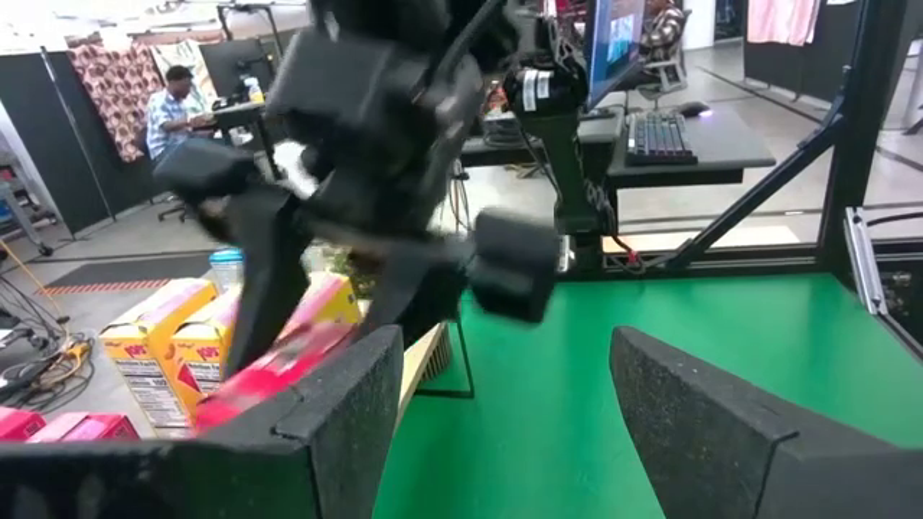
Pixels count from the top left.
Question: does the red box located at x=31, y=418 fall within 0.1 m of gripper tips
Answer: no

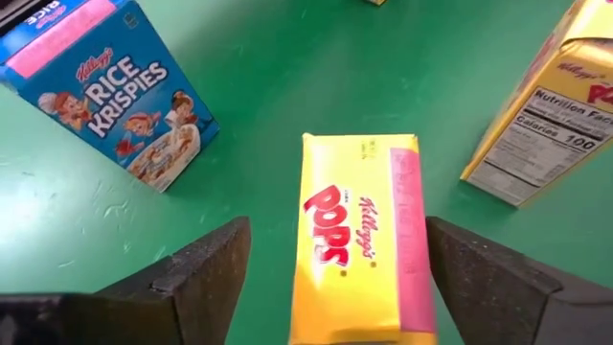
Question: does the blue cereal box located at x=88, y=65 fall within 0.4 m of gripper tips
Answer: yes

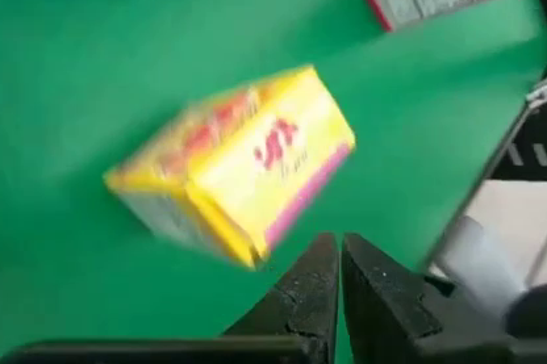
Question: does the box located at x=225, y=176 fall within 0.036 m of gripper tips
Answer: no

